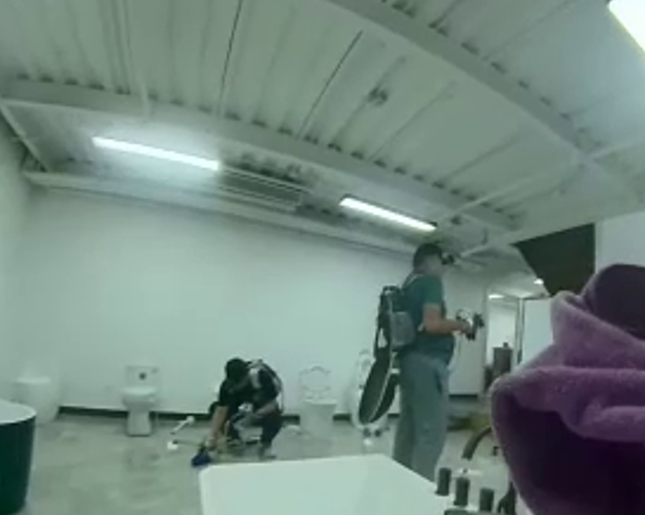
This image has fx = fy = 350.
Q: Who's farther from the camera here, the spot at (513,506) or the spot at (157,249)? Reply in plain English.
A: I think the spot at (157,249).
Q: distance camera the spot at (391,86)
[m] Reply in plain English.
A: About 2.56m.
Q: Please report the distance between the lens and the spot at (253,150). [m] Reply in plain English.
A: The camera is 3.37m from the spot at (253,150).
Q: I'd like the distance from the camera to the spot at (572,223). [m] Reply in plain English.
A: I'd say 3.37m.
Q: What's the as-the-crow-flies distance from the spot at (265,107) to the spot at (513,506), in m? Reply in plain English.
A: Approximately 3.19m.
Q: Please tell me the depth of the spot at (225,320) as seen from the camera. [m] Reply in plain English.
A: Estimated at 4.41m.
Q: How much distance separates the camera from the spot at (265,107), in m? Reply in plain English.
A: It's about 3.07m away.
